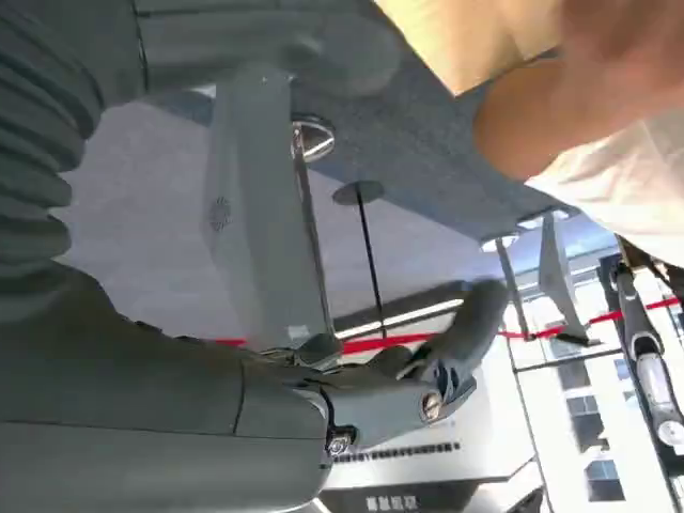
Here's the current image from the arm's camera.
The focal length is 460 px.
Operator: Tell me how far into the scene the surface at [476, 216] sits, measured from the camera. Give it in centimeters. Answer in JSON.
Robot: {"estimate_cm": 322.8}
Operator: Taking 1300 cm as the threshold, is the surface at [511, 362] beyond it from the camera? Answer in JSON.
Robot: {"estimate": false}
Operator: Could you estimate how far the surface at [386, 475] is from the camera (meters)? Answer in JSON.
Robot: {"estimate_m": 5.333}
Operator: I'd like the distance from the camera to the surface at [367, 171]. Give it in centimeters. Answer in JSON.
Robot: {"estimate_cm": 231.4}
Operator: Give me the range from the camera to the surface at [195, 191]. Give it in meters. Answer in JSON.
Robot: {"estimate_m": 2.244}
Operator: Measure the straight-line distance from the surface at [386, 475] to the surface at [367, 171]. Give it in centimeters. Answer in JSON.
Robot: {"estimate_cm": 425.6}
